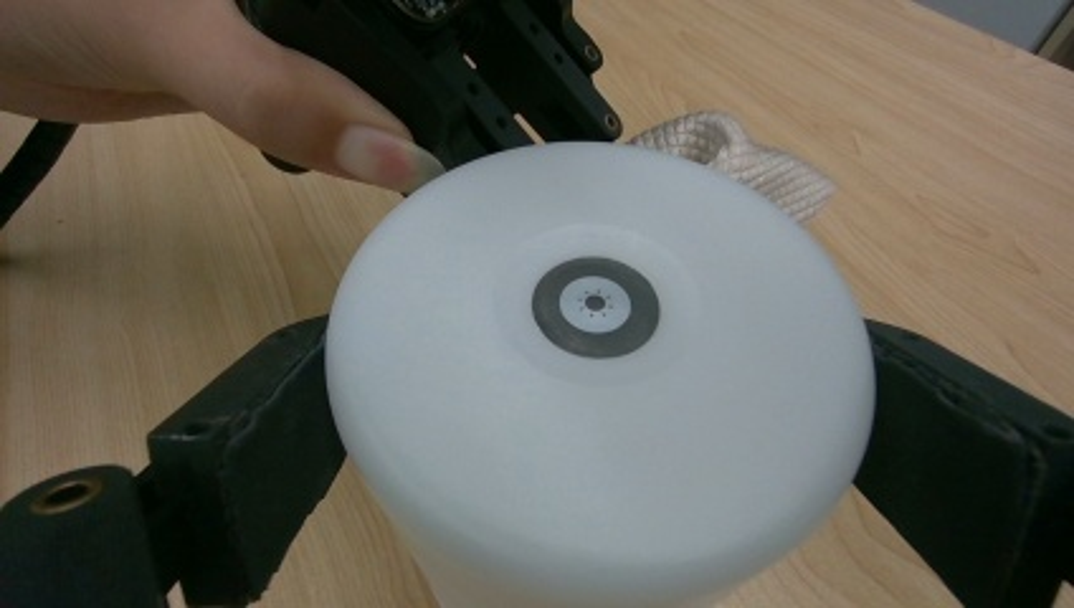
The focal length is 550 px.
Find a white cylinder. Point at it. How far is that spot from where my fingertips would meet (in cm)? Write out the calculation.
Where the fingertips would meet: pixel (579, 335), depth ≈ 11.2 cm
White cylinder: pixel (606, 457), depth ≈ 5.9 cm
Forward = object depth - fingertip depth = 5.9 - 11.2 = -5.3 cm
Right of the fingertips ≈ -0.1 cm
Down from the fingertips ≈ 1.0 cm
Straight-line distance = √(forward² + right² + down²) = √((-5.3)² + (-0.1)² + 1.0²) = 5.4 cm
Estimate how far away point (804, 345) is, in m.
0.068
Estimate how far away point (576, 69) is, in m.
0.157
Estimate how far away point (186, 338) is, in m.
0.225
